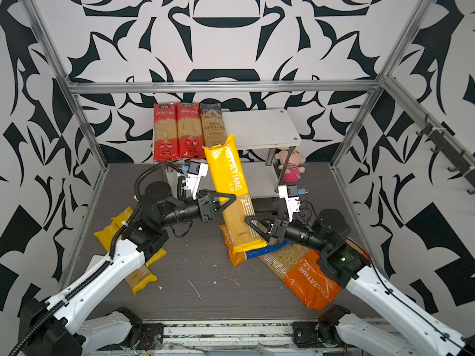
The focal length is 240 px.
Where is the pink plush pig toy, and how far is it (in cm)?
(295, 168), 114.7 cm
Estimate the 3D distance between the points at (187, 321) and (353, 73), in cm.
108.7
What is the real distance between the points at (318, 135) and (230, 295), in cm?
82.9
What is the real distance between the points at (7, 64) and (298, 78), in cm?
96.5
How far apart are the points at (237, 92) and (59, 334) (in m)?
0.949
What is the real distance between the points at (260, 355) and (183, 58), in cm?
100.2
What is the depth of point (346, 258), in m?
0.542
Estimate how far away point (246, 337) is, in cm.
76.4
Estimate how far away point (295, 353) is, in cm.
72.8
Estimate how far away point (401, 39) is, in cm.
82.9
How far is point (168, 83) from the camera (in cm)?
96.1
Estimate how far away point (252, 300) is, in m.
0.831
